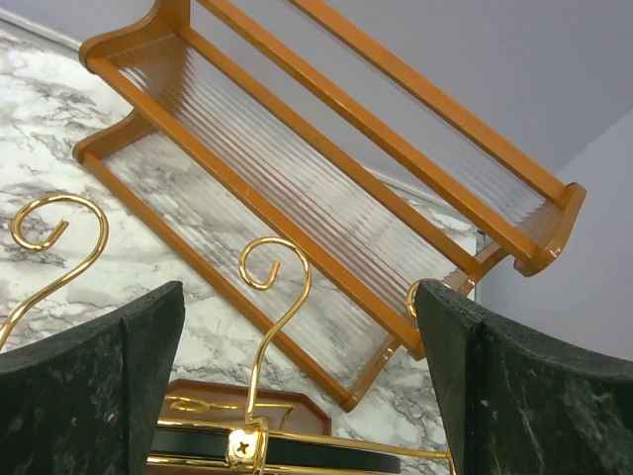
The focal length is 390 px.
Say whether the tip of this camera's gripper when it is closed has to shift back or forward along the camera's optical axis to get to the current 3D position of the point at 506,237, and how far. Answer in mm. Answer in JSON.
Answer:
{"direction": "forward", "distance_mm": 136}

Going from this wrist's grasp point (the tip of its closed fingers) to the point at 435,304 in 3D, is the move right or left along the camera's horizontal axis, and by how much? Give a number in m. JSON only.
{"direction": "right", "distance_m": 0.045}

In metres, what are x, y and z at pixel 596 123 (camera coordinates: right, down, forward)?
(0.389, -0.162, 0.537)

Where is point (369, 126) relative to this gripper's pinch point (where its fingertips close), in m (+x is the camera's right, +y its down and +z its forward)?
(0.047, -0.106, 0.154)

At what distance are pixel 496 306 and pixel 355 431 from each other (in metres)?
0.326

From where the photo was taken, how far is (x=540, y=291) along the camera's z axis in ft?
1.834

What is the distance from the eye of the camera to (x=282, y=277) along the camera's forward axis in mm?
542

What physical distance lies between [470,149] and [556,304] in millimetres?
308

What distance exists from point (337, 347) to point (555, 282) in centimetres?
31.6

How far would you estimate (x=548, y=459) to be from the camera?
0.232 feet

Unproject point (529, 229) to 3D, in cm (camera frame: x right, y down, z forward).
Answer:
(17.0, -0.8, 31.2)

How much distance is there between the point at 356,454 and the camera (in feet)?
0.653

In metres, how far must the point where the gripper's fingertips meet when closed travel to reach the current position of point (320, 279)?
0.411

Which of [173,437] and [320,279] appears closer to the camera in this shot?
[173,437]

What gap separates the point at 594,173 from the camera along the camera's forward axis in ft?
1.764

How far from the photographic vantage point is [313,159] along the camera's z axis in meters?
0.640

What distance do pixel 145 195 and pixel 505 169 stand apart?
45.6 cm

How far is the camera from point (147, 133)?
0.591m

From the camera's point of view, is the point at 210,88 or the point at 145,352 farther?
the point at 210,88

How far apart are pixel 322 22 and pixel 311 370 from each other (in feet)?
1.239

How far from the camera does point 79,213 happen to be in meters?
0.504

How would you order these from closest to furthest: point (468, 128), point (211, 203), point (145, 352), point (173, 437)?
point (145, 352)
point (173, 437)
point (468, 128)
point (211, 203)

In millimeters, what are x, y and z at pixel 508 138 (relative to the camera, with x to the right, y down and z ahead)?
(291, -155, 591)

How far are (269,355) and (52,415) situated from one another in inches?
16.77

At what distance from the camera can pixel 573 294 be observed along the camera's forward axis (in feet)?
1.635

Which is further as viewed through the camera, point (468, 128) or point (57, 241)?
point (57, 241)

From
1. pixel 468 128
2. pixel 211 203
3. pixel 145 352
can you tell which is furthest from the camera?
pixel 211 203
